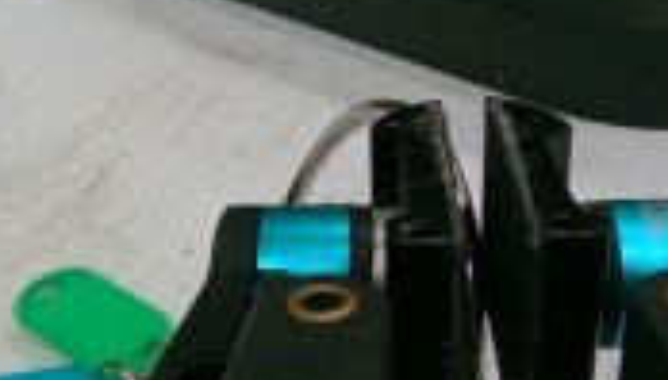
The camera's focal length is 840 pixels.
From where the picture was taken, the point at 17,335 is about 0.213m away.
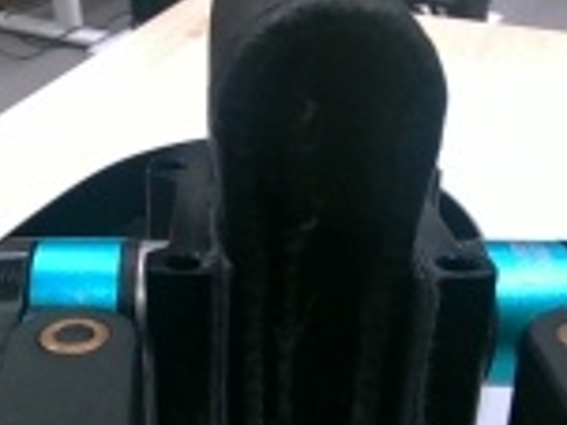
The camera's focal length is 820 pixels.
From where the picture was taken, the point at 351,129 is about 0.074m away.
